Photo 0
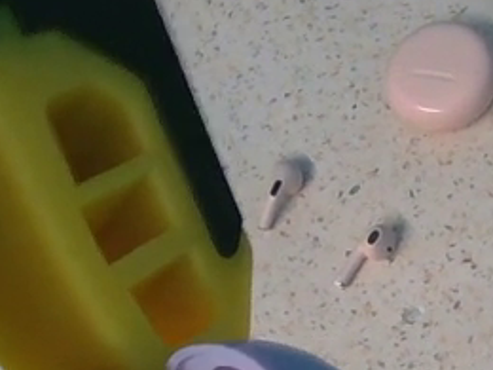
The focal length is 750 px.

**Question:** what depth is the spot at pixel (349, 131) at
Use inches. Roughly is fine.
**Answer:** About 13 inches.

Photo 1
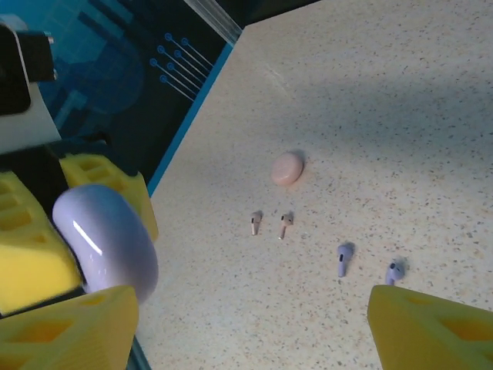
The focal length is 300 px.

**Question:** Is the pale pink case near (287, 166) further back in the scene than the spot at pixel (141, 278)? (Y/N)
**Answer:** Y.

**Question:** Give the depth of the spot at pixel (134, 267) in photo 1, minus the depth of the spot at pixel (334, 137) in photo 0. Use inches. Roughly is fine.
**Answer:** -10 inches.

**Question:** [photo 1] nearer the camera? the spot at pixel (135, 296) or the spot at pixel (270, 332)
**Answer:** The spot at pixel (135, 296).

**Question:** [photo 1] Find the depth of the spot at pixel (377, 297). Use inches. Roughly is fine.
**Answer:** About 3 inches.

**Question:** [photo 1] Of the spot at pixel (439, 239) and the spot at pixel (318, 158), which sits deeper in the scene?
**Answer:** The spot at pixel (318, 158).

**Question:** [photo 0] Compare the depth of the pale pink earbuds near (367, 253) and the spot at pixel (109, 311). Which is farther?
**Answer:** The pale pink earbuds near (367, 253).

